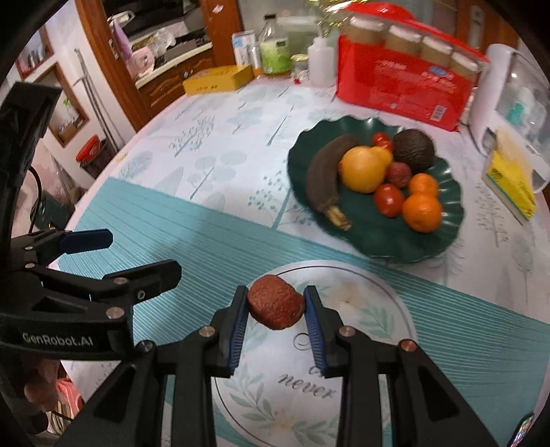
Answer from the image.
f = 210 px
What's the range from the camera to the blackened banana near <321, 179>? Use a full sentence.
Relative to the camera, the blackened banana near <321, 179> sits at a depth of 21.1 cm.
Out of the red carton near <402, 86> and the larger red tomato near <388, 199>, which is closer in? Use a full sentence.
Measured from the camera, the closer of the red carton near <402, 86> and the larger red tomato near <388, 199> is the larger red tomato.
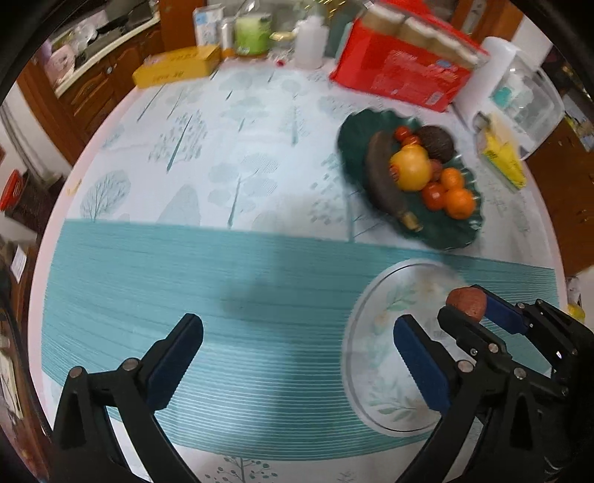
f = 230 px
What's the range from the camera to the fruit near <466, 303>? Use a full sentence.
Relative to the camera, the fruit near <466, 303> sits at a depth of 11.5 cm.
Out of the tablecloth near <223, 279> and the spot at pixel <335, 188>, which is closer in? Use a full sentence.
Measured from the camera, the closer of the tablecloth near <223, 279> and the spot at pixel <335, 188> is the tablecloth near <223, 279>.
